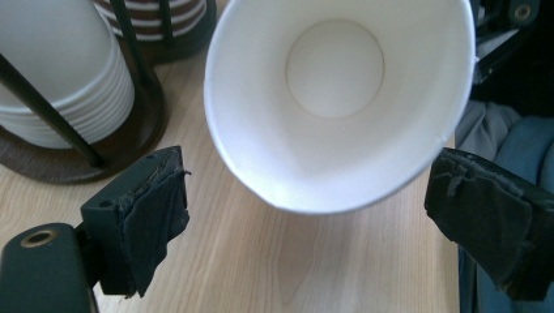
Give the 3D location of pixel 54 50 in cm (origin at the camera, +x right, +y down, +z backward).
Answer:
(-9.5, -4.5, -12.0)

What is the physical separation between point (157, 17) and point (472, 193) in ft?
0.67

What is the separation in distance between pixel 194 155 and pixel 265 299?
0.11 meters

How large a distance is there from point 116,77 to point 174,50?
70mm

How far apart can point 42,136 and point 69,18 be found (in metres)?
0.07

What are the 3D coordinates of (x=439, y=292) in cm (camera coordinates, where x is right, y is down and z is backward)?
(11.7, 9.8, -20.3)

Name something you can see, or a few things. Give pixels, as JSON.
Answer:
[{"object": "cup", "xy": [336, 98]}]

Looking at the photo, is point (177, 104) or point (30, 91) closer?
point (30, 91)

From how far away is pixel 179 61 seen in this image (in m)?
0.23

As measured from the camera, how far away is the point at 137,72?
0.615 feet

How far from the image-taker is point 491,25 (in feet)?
0.40

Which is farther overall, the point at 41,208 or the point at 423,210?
the point at 423,210

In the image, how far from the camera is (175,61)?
0.23m

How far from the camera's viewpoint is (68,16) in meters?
0.12

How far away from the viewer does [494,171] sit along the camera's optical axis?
0.237ft

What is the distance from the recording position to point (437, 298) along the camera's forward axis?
7.91 inches

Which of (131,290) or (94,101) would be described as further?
(94,101)

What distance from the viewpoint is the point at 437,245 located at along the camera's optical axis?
21.6 cm
